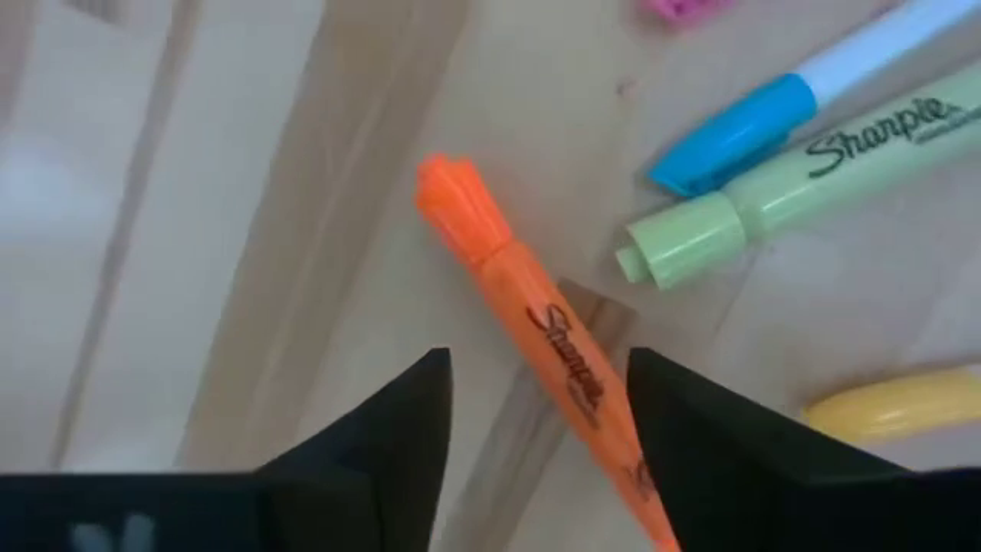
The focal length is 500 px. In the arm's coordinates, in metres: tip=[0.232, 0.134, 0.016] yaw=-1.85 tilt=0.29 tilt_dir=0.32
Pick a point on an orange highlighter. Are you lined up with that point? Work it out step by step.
Orange highlighter: at (549, 335)
Spot straight below the gripper: (541, 360)
Error right in the picture ≈ 0.002 m
Error up in the picture ≈ 0.006 m
Picture right, in the arm's axes = (cos(yaw), sin(yaw)) = (cos(-1.85), sin(-1.85)) = (-0.276, -0.961)
Picture up, in the arm's axes = (-sin(yaw), cos(yaw)) = (0.961, -0.276)
Move = error right × picture right + error up × picture up = 0.002 × (-0.276, -0.961) + 0.006 × (0.961, -0.276) = (0.005, -0.004) m
New position = tip + move = (0.232, 0.134) + (0.005, -0.004) = (0.237, 0.130) m
Distance to move = √(0.005² + (-0.004)²) = 0.006 m
Lined up (within 0.02 m)? 0.006 < 0.02, so yes
